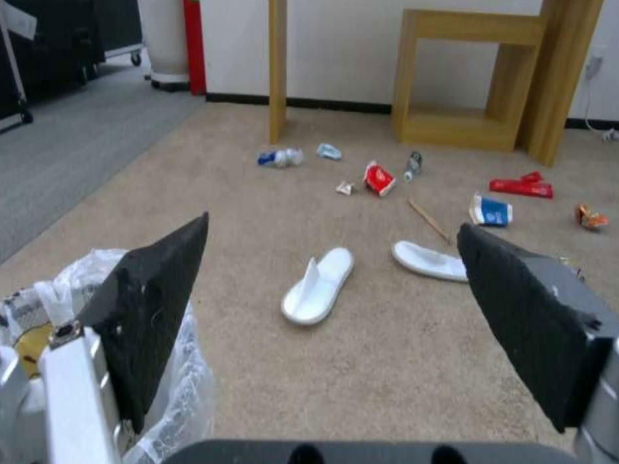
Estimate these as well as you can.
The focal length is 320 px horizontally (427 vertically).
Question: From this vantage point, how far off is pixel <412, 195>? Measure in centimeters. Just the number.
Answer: 122.1

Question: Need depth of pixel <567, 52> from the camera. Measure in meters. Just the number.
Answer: 1.391

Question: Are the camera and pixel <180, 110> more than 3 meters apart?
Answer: No

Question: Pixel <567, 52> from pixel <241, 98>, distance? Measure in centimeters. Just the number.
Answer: 174.2

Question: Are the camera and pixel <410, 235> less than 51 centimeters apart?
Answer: No

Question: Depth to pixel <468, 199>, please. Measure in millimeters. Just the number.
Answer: 1211

